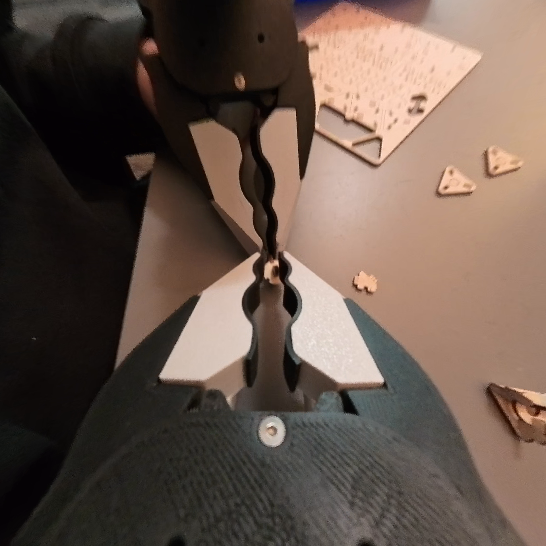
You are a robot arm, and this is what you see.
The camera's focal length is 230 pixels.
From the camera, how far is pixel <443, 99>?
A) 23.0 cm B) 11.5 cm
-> A
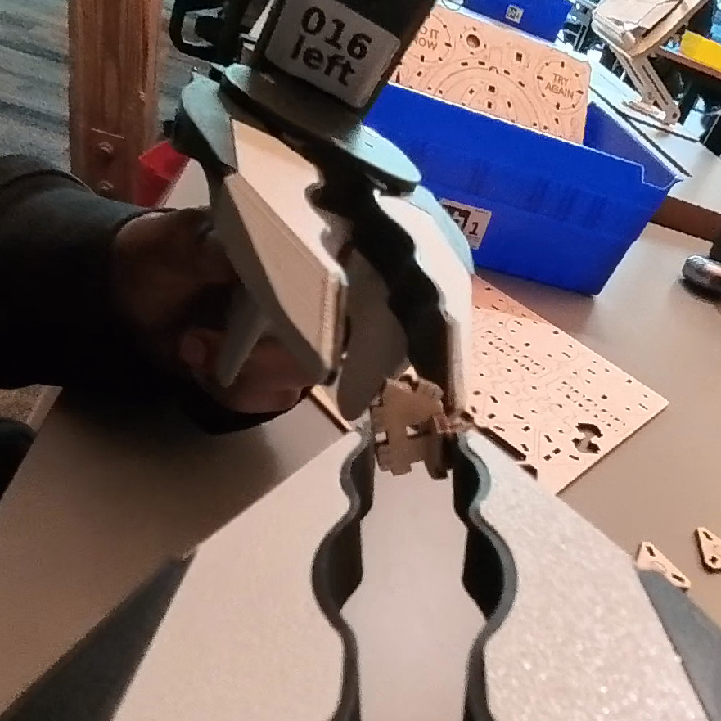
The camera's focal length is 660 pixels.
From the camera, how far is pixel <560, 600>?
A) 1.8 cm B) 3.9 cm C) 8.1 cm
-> C
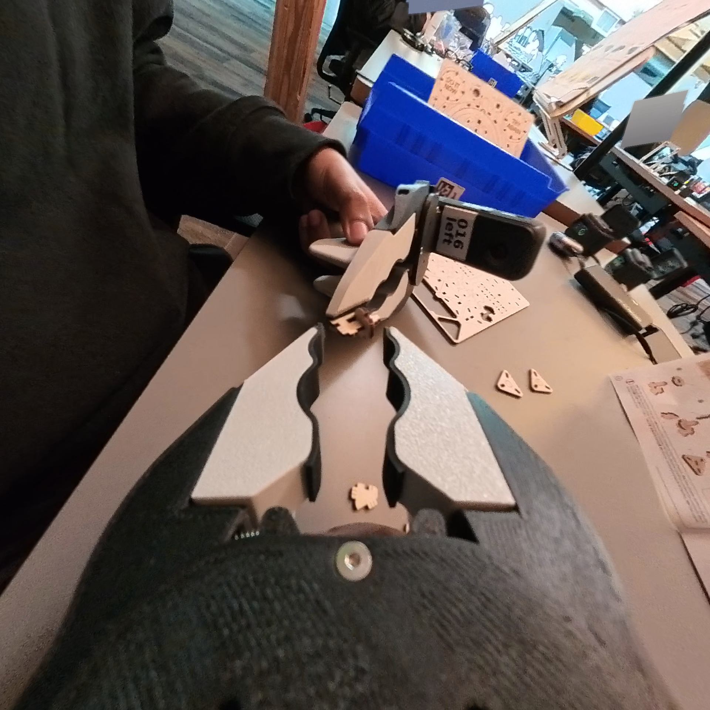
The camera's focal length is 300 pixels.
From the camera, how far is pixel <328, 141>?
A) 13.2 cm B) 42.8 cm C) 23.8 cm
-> C
